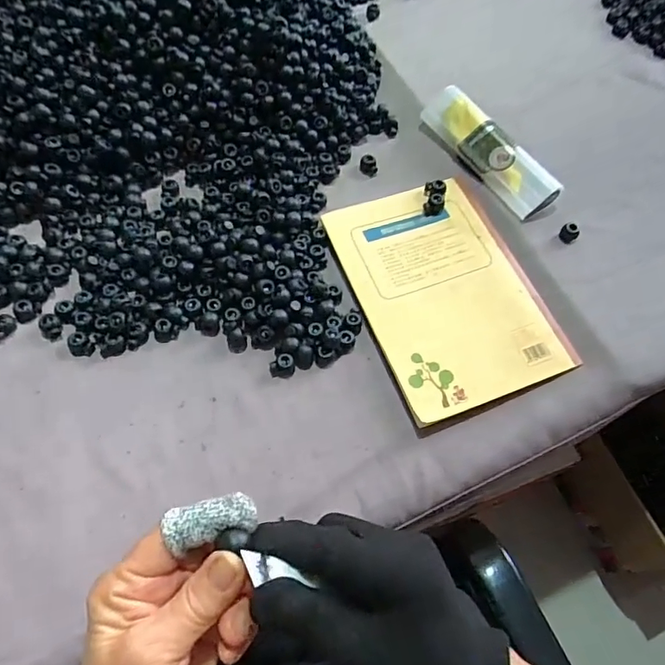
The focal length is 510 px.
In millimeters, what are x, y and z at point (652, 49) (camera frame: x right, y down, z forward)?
(374, -331, 601)

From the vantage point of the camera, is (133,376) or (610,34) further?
(610,34)

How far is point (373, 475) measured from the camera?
367mm

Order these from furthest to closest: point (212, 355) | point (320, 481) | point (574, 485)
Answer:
point (574, 485) > point (212, 355) > point (320, 481)

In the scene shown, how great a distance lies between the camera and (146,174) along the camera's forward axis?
469 millimetres

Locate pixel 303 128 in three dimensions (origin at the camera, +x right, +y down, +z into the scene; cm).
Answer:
(-2.8, -19.6, 49.5)

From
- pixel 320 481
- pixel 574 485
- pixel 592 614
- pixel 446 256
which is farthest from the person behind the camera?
pixel 592 614

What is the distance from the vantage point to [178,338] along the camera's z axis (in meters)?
0.41

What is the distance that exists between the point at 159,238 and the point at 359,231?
0.571ft

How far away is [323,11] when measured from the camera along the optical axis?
541mm

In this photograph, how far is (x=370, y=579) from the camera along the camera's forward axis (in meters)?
0.23

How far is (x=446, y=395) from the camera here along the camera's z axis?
0.39 meters

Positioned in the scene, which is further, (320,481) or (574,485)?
(574,485)

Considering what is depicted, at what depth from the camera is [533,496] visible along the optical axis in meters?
0.95

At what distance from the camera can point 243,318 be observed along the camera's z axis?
0.41 m

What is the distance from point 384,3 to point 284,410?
521mm

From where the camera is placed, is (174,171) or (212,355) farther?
(174,171)

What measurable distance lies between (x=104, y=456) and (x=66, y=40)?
36.8 cm

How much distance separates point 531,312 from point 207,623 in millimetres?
332

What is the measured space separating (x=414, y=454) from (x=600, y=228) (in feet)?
0.87

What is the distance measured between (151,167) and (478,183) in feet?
0.99

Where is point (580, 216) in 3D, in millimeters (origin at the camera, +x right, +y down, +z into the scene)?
(225, -105, 467)

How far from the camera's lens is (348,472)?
367mm
